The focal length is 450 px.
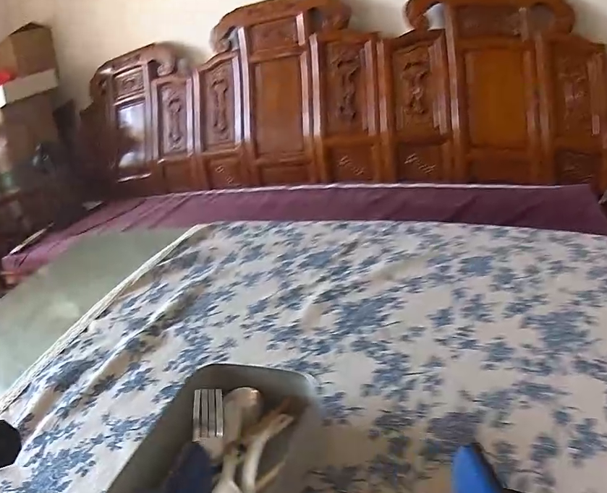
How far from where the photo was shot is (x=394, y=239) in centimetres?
69.1

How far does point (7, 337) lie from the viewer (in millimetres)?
648

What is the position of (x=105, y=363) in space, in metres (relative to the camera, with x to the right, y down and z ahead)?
(-0.247, 0.135, 0.500)

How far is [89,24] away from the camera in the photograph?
5.699 feet

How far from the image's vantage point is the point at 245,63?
1506mm

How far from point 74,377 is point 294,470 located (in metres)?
0.353

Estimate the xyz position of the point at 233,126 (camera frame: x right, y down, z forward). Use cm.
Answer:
(-25.5, -44.5, 157.9)

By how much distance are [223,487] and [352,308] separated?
0.290 metres

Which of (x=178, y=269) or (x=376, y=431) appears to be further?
(x=178, y=269)

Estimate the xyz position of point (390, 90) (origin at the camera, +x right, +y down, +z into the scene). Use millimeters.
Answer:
(259, -498, 1325)

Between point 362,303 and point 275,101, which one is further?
point 275,101

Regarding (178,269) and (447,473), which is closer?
(447,473)

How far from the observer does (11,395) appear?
485mm

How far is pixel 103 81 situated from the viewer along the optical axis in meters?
1.791

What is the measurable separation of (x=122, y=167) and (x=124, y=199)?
156mm

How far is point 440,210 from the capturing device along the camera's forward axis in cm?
107.6

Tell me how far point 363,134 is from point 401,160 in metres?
0.146

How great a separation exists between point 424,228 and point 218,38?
3.994ft

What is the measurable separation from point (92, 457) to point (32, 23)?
2.301m

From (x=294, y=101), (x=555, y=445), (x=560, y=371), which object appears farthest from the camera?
(x=294, y=101)

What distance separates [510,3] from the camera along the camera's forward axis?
109.6 cm

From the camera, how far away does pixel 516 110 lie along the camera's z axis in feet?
3.845

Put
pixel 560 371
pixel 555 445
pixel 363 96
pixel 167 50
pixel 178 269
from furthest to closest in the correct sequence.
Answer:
pixel 167 50, pixel 363 96, pixel 178 269, pixel 560 371, pixel 555 445
